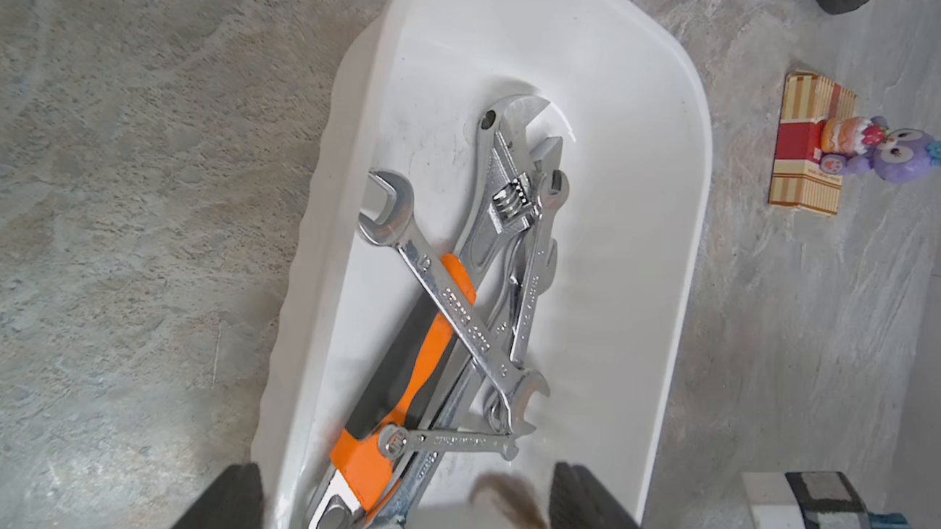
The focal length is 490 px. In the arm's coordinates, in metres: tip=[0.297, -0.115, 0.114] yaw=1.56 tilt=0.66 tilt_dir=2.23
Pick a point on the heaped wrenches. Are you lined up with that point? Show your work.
Heaped wrenches: at (449, 306)
Where the gripper would land if lowered vertically: (269, 327)
Gap right in the image ≈ 0.070 m
Gap up in the image ≈ 0.001 m
Image right, in the arm's axes = (cos(yaw), sin(yaw)) = (cos(1.56), sin(1.56)) = (0.011, 1.000)
Image up, in the arm's axes = (-sin(yaw), cos(yaw)) = (-1.000, 0.011)
Move = gap right × image right + gap up × image up = 0.070 × (0.011, 1.000) + 0.001 × (-1.000, 0.011) = (0.000, 0.070) m
Goal = tip + move = (0.297, -0.115) + (0.000, 0.070) = (0.297, -0.045) m
Distance to move = √(0.000² + 0.070²) = 0.070 m
Lined up (within 0.02 m)? 0.070 ≥ 0.02, so no
